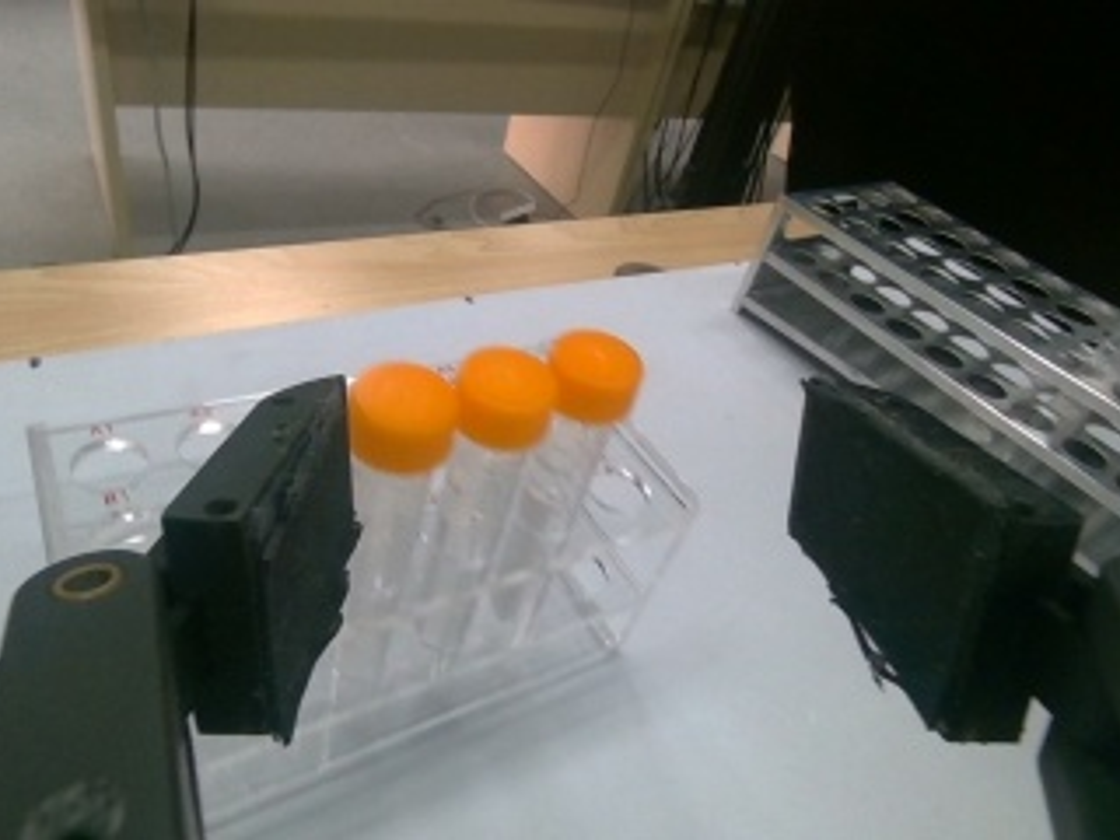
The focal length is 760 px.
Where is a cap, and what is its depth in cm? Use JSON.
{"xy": [400, 393], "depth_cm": 14.2}
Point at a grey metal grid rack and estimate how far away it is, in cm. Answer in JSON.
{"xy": [1111, 442], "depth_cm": 31.9}
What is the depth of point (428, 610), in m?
0.178
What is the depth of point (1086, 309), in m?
0.360
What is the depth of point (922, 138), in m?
1.165
